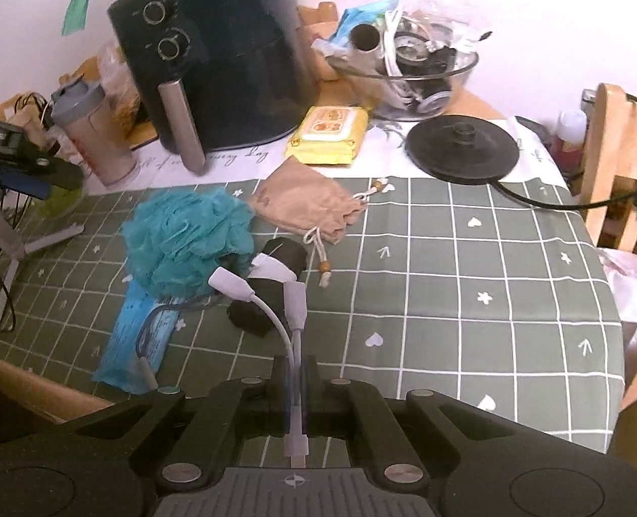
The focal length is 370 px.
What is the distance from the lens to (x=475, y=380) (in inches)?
10.72

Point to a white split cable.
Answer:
(296,306)

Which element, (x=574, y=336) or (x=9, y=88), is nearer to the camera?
(x=574, y=336)

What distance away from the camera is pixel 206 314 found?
35.9 cm

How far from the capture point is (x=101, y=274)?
1.406 ft

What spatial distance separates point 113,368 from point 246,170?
0.317 metres

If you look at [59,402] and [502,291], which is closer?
[59,402]

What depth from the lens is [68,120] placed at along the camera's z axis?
443 millimetres

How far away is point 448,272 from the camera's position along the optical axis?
0.345 m

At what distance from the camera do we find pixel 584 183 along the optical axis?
382 mm

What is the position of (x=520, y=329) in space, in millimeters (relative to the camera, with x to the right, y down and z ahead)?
(176, 60, 291)

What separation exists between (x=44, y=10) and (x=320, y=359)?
3.895ft

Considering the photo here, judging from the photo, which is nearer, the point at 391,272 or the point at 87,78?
the point at 391,272

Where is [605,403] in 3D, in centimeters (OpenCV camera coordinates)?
(24.3, 11.6, 23.2)

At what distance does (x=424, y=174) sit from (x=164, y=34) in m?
0.377

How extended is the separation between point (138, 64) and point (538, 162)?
56.1cm

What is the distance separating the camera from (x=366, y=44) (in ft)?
1.135

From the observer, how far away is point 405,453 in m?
0.063
